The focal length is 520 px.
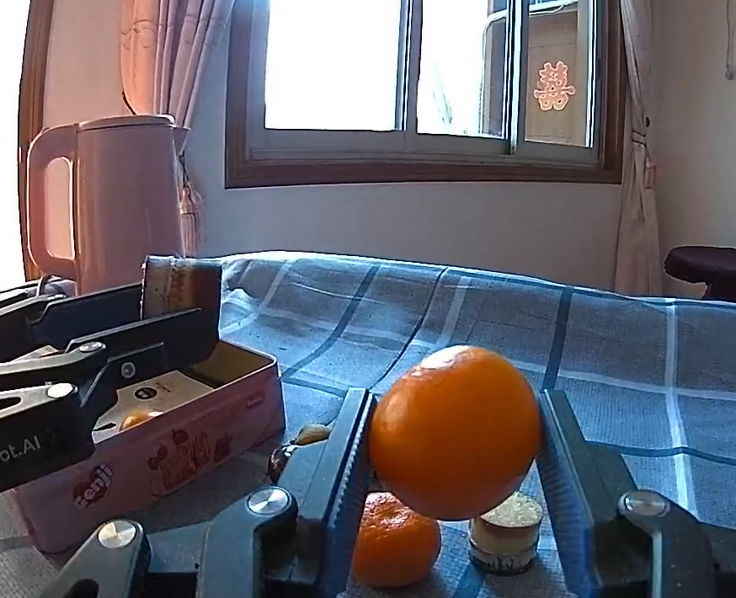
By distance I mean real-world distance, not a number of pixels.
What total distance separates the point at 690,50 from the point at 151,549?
2.85 metres

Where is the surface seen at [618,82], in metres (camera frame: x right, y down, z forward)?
(1.169, -1.033, 2.097)

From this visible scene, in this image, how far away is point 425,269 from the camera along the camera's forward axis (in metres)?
0.55

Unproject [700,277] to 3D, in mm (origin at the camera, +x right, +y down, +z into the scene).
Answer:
(1300, -72, 1735)

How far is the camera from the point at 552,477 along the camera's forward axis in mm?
92

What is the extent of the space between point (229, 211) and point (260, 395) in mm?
1069

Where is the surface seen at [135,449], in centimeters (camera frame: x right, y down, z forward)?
(-13.0, 8.2, 25.6)

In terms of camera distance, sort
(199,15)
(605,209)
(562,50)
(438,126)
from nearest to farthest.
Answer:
(199,15), (438,126), (562,50), (605,209)

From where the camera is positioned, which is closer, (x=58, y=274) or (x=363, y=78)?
(x=58, y=274)

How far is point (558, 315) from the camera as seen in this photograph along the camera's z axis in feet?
1.52

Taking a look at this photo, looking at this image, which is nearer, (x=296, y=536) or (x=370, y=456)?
(x=296, y=536)

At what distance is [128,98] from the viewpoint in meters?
1.08

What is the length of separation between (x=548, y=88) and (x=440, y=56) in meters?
0.65

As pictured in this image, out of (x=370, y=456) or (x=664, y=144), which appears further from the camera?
(x=664, y=144)

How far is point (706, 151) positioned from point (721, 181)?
0.17 metres

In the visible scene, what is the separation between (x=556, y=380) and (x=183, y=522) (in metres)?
0.31

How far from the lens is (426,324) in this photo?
500mm

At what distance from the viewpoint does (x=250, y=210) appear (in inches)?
53.13

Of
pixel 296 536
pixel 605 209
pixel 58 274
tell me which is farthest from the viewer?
pixel 605 209

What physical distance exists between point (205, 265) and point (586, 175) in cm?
223.5

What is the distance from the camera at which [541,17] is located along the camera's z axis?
1924 millimetres

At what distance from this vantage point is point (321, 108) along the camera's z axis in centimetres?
149.6

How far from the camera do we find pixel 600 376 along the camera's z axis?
1.334 feet
